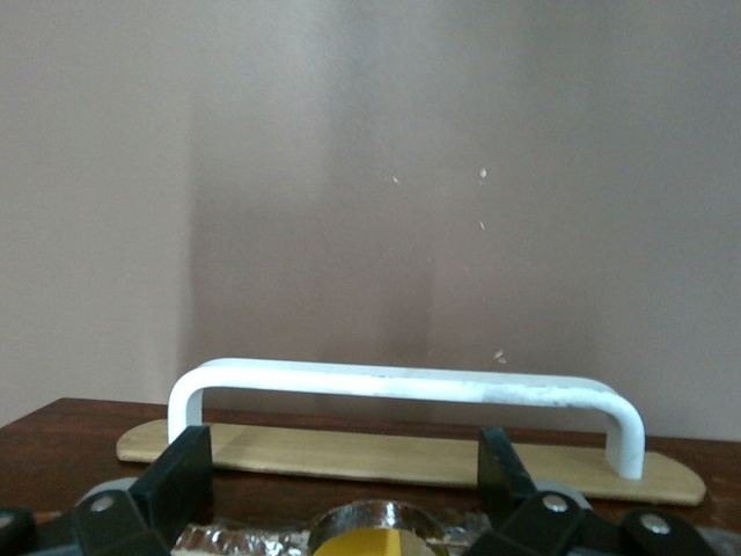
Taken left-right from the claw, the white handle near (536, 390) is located 6.5 cm right.
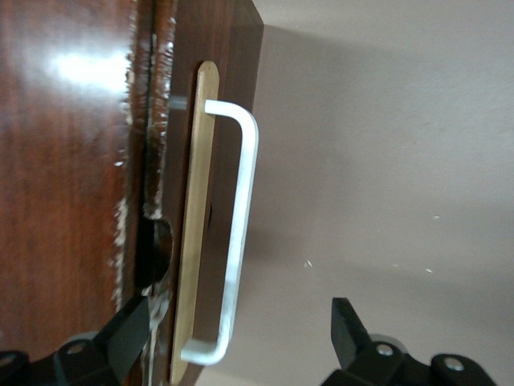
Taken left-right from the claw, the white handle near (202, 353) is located 2.7 cm left.
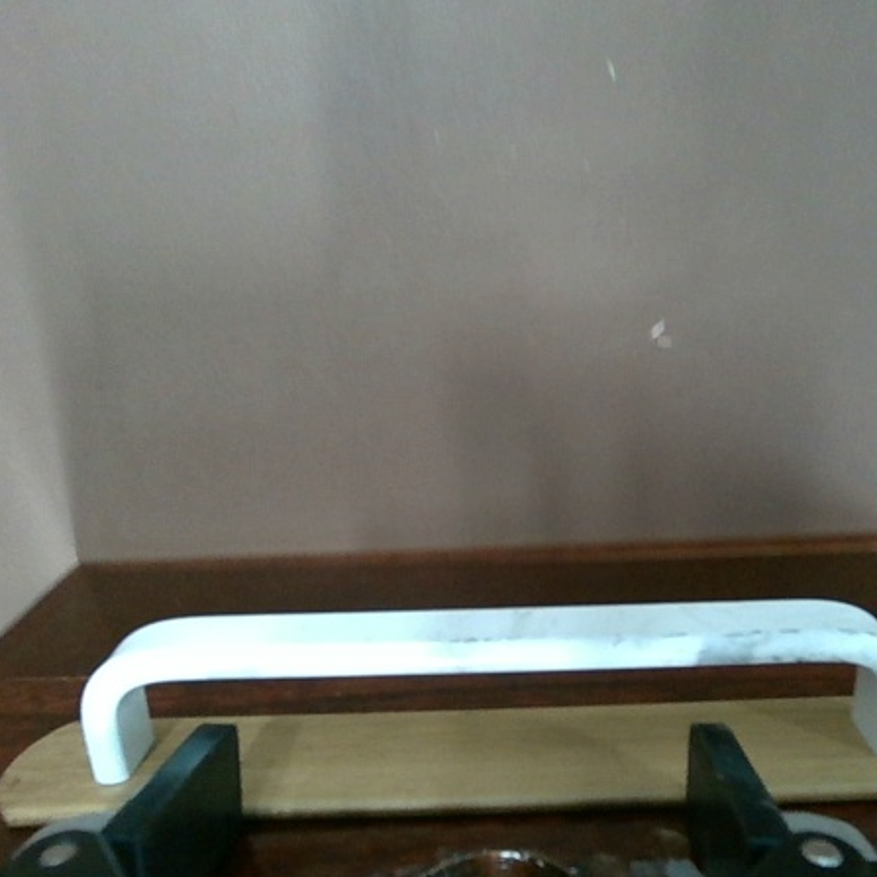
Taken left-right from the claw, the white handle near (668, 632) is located 4.0 cm right.
